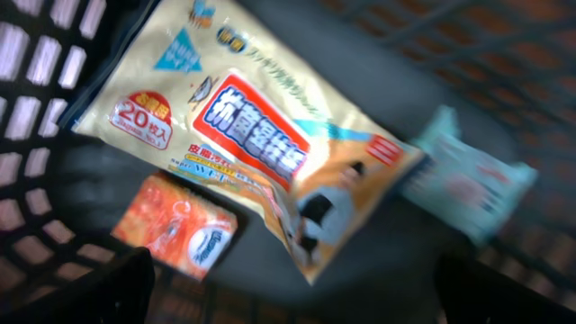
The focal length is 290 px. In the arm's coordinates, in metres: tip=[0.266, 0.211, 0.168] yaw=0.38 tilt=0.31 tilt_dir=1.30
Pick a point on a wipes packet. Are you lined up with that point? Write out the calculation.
Wipes packet: at (269, 154)
Spot straight below the gripper: (257, 178)
Gap right in the image ≈ 0.009 m
Gap up in the image ≈ 0.016 m
Image right, in the arm's axes = (cos(yaw), sin(yaw)) = (cos(0.38), sin(0.38)) = (0.929, 0.371)
Image up, in the arm's axes = (-sin(yaw), cos(yaw)) = (-0.371, 0.929)
Move = gap right × image right + gap up × image up = 0.009 × (0.929, 0.371) + 0.016 × (-0.371, 0.929) = (0.002, 0.018) m
Target = tip + move = (0.266, 0.211) + (0.002, 0.018) = (0.268, 0.229) m
Length of the move = √(0.002² + 0.018²) = 0.018 m
Lined up (within 0.02 m)? 0.018 < 0.02, so yes
